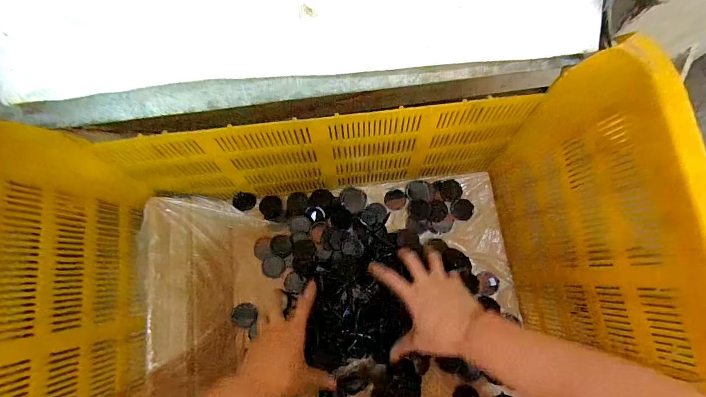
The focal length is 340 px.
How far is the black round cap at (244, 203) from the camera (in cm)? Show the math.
Edge pixels: (232, 201), (257, 201)
True size ≈ 3.9 cm
Size in pixels = 257 - 232 = 25 px
Distance = focal length * true size / size in pixels = 340 * 3.9 / 25 = 53.0 cm
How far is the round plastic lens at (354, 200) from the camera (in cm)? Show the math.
Edge pixels: (339, 199), (367, 199)
True size ≈ 4.4 cm
Size in pixels = 367 - 339 = 28 px
Distance = focal length * true size / size in pixels = 340 * 4.4 / 28 = 53.4 cm
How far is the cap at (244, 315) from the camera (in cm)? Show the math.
Edge pixels: (230, 315), (258, 315)
True size ≈ 4.1 cm
Size in pixels = 258 - 230 = 28 px
Distance = focal length * true size / size in pixels = 340 * 4.1 / 28 = 49.8 cm
